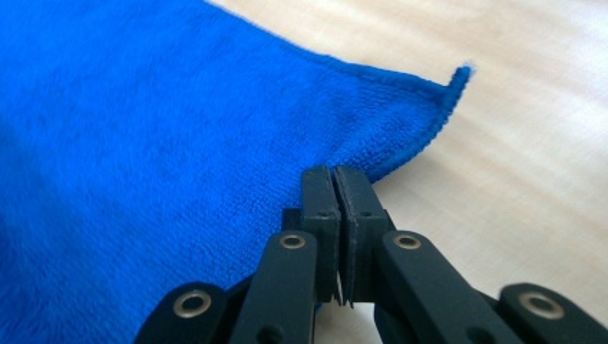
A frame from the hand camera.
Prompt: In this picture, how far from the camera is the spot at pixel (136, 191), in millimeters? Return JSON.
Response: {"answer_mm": 103}

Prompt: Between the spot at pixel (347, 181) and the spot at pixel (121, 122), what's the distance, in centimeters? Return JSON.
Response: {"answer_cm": 9.4}

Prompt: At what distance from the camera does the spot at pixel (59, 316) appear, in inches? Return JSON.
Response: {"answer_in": 3.4}

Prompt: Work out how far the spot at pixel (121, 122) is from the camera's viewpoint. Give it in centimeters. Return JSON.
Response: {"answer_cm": 12.2}

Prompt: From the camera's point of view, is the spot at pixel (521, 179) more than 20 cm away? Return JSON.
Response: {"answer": false}

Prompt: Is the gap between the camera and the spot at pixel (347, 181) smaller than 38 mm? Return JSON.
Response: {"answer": false}

